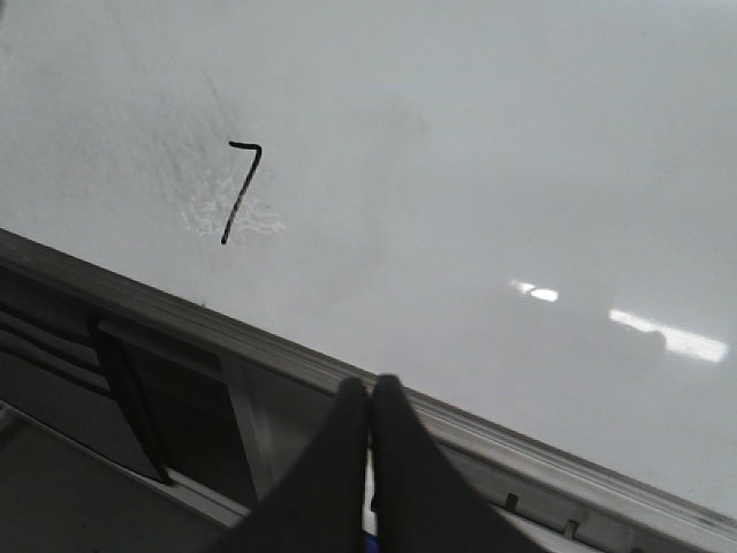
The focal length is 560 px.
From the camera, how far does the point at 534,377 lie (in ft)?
0.89

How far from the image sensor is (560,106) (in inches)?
10.37

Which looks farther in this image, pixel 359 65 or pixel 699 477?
pixel 359 65

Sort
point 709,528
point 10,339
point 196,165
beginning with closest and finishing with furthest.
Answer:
point 709,528, point 196,165, point 10,339

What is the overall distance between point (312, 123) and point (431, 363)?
0.14m

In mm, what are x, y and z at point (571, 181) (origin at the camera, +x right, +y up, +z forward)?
(92, 39, 263)

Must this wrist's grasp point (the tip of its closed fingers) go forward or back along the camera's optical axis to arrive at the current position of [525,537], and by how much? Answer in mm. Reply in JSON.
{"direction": "back", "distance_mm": 53}

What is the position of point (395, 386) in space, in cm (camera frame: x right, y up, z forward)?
(0.4, -2.3, 10.8)

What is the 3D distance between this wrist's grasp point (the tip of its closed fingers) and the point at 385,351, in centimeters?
18.1

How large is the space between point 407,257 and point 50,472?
1.21 metres

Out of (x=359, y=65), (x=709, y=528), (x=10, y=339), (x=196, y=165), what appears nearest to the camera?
(x=709, y=528)

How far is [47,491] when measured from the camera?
45.40 inches

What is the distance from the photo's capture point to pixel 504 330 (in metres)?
0.28

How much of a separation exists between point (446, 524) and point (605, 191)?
224mm

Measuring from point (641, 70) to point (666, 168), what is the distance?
0.146 feet

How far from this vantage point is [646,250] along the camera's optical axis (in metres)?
0.25

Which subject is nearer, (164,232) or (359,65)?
(359,65)

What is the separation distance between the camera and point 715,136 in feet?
0.79

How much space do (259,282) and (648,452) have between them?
0.704 feet

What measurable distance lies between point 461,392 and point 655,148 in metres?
0.14

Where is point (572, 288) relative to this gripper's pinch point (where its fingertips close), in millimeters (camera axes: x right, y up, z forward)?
(92, 21, 146)

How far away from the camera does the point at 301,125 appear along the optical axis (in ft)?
1.03

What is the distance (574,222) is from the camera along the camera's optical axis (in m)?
0.26

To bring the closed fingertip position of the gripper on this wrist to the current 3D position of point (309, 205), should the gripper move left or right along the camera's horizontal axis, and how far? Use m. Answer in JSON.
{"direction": "left", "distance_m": 0.036}

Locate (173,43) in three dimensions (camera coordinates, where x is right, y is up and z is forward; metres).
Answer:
(-0.122, 0.135, 0.346)

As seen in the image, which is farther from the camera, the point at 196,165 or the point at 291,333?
the point at 196,165

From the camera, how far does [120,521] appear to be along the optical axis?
3.606 feet
